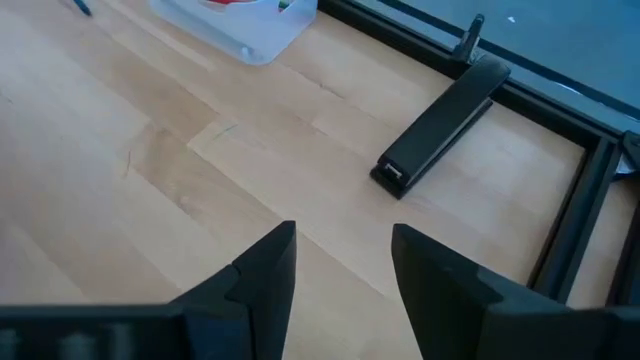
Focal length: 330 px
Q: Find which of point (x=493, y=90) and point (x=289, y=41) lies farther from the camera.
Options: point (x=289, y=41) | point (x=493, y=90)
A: point (x=289, y=41)
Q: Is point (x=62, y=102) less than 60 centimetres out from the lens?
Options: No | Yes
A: Yes
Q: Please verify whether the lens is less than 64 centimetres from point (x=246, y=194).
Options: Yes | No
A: Yes
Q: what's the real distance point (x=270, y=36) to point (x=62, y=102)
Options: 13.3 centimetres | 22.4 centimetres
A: 22.4 centimetres
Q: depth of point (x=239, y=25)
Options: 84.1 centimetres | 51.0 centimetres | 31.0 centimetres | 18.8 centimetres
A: 31.0 centimetres
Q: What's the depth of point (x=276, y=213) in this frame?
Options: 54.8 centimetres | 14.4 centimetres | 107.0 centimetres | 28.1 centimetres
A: 28.1 centimetres
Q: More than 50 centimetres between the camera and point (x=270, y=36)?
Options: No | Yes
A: No
